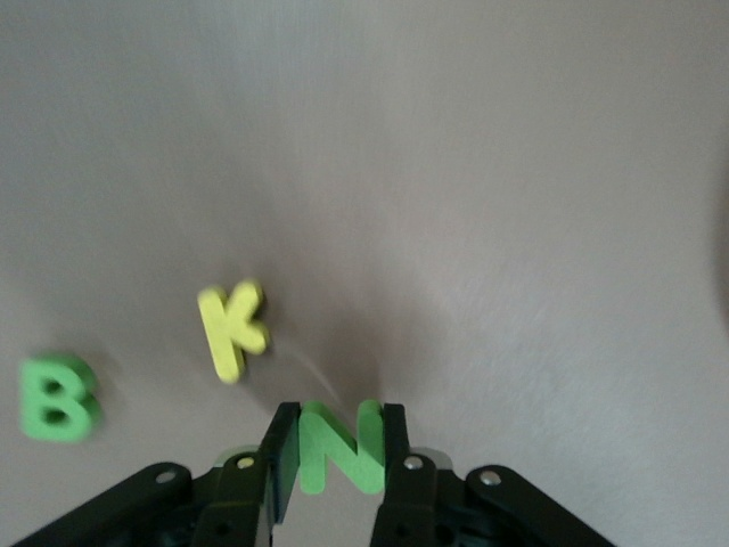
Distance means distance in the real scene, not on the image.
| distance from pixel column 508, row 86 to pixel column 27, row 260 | 18.4 cm. |
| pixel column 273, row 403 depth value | 17.1 cm. |
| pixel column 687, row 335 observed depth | 16.8 cm. |
